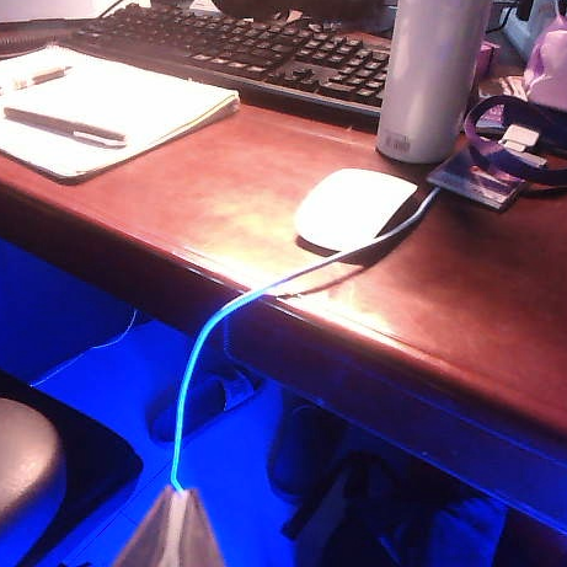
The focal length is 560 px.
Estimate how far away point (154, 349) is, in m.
1.391
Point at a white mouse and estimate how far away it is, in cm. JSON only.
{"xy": [351, 204], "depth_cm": 38.7}
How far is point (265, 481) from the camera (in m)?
1.091
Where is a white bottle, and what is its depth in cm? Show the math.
Position in the image: (443, 10)
Opposite edges: (391, 60), (473, 72)
Apparent size = √((473 − 391)² + (72 − 60)²) = 83 px
True size ≈ 6.3 cm
Depth = focal length × true size / apparent size = 560 × 6.3 / 83 = 42.5 cm
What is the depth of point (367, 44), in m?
0.611
